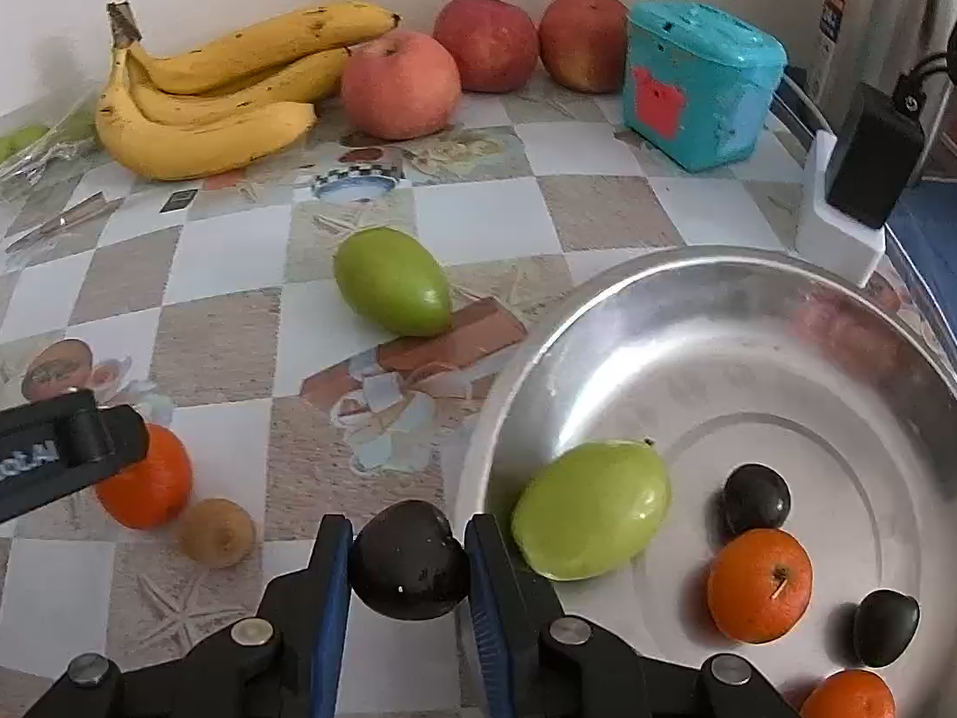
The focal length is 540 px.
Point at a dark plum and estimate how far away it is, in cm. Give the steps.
Position in the image: (410, 560)
Edge pixels: (378, 513), (434, 619)
Apparent size = sqrt((434 - 378)**2 + (619 - 513)**2) = 120 px
Real size ~ 2.6 cm
Distance = focal length * real size / apparent size = 540 * 2.6 / 120 = 11.7 cm
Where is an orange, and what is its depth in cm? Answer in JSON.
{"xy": [147, 477], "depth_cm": 17.7}
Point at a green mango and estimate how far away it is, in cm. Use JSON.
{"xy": [592, 510], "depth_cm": 14.5}
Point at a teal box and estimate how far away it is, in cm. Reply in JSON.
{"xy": [700, 84], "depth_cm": 22.0}
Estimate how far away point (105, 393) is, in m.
0.236
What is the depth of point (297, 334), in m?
0.237
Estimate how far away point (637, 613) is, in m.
0.157
